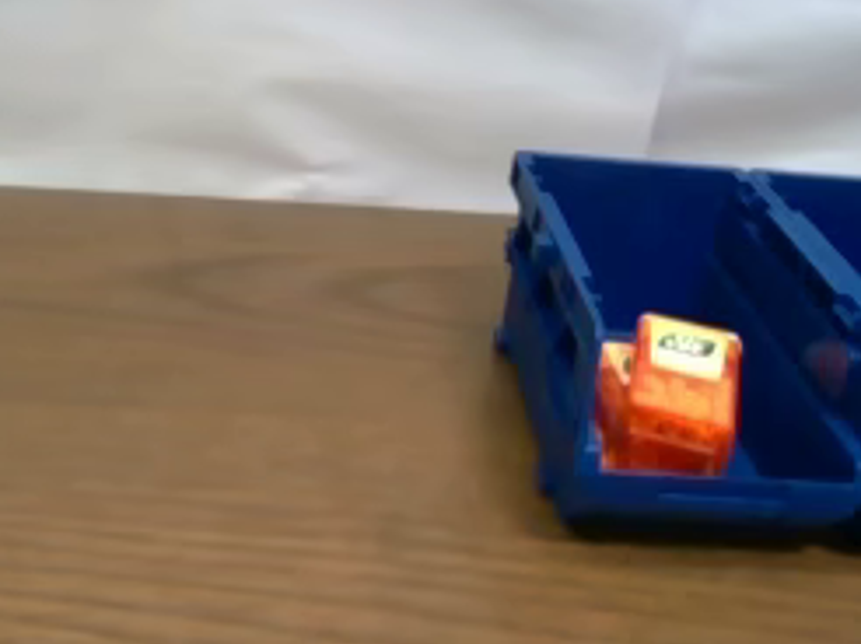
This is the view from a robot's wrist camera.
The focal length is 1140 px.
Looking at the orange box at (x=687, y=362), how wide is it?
37 mm.

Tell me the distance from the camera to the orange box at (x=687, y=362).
401 mm.

